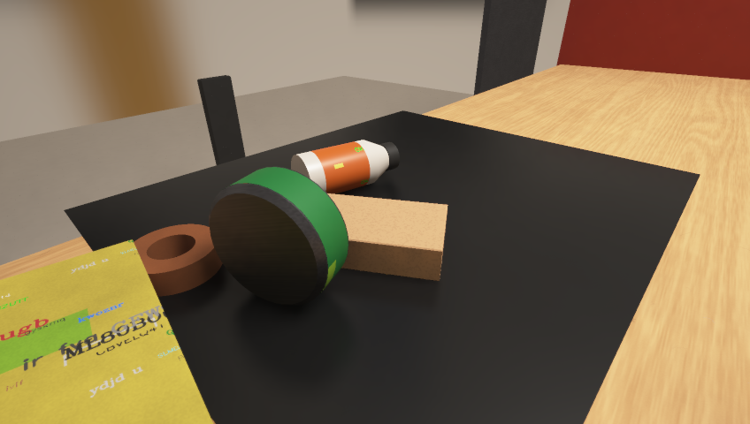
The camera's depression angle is 29°.
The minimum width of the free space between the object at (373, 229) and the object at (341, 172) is 20mm.
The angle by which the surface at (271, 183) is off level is 9°.
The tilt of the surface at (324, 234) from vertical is 22°.
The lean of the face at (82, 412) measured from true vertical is 90°.
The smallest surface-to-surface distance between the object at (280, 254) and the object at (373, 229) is 10mm.
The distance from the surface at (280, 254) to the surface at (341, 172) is 158mm.
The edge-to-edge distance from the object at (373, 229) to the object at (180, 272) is 52mm.
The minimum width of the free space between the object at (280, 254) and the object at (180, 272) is 20mm.
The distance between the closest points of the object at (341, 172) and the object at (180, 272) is 94mm.
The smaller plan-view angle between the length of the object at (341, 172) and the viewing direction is 56°.
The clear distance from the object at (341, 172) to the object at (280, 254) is 89mm.
